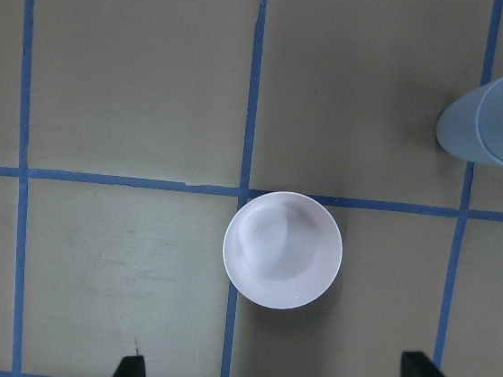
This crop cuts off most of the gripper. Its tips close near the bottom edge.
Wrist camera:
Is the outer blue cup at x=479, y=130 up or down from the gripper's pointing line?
up
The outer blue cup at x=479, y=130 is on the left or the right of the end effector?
right
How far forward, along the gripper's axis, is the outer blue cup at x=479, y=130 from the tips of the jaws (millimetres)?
194 mm
